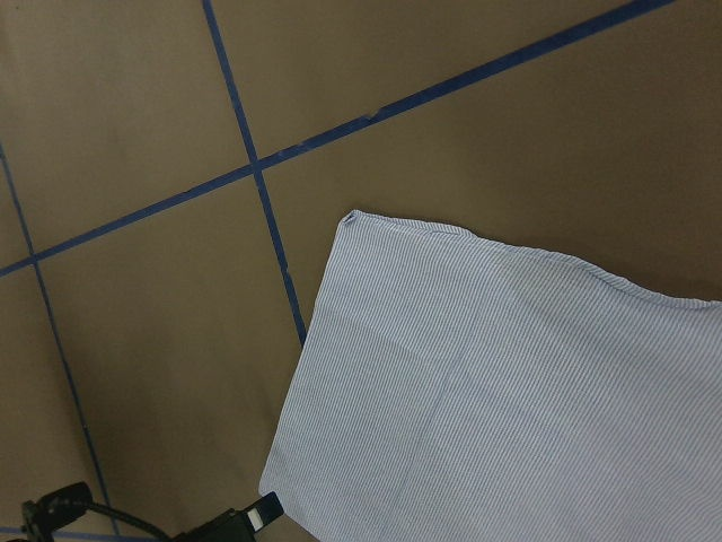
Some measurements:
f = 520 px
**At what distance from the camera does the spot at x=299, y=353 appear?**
That's 20.0 inches.

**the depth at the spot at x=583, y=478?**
Estimated at 15.2 inches.

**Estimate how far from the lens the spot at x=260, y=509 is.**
The spot at x=260, y=509 sits about 17.2 inches away.

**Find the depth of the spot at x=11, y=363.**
That's 29.7 inches.

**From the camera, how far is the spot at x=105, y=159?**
Close to 23.1 inches.

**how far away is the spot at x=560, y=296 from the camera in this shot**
It's roughly 14.8 inches from the lens.

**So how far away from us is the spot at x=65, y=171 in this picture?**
24.5 inches or so.

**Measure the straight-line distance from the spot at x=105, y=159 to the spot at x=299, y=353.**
12.5 inches or so.

